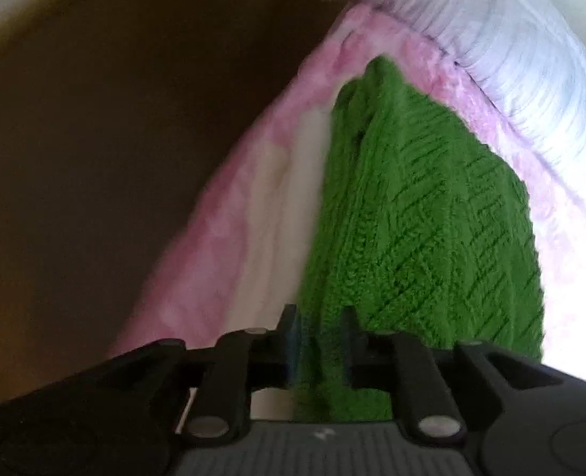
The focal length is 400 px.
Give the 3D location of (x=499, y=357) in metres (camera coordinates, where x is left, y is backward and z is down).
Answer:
(-0.049, -0.083, 0.029)

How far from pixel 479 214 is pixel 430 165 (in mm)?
47

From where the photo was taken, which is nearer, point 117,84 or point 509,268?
point 509,268

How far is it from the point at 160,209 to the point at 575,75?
0.889m

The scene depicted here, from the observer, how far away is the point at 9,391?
62.7 centimetres

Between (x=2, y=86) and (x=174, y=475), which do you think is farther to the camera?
(x=2, y=86)

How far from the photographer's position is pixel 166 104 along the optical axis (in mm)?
990

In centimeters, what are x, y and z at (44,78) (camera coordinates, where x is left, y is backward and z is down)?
(67.3, -85.3, -41.6)

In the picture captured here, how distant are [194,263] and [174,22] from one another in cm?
111.2

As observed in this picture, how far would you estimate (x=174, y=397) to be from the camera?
0.266 ft

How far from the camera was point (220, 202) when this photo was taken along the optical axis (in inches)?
11.54

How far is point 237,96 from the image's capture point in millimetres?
1091

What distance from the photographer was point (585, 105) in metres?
0.478

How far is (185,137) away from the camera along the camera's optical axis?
98.6cm

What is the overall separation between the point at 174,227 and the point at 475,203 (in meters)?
0.770

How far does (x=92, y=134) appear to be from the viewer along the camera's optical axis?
87.7 centimetres

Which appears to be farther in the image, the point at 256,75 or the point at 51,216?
the point at 256,75

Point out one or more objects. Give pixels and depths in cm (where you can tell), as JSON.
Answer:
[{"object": "green cable-knit sweater", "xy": [416, 219]}, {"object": "pale lilac ribbed quilt", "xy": [518, 55], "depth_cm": 44.5}, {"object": "cream-white folded garment", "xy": [278, 219]}]
